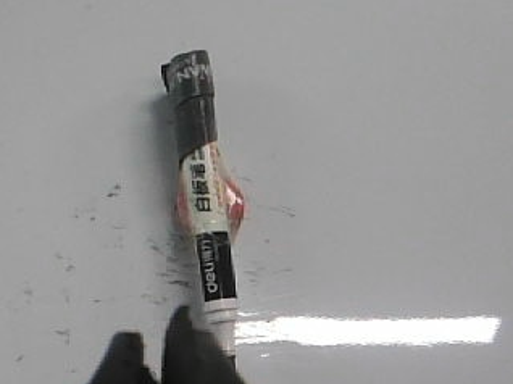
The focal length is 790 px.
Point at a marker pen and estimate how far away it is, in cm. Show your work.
Pixel: (210, 202)
Endpoints: (185, 54), (235, 353)
Span in the image = √((235 - 185)² + (353 - 54)²) = 303 px
Actual span ≈ 12.7 cm
Distance = focal length · actual span / span in the image = 790 · 12.7 / 303 = 33.1 cm
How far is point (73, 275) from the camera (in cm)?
34.6
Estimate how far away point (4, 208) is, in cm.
35.1
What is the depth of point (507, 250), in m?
0.347
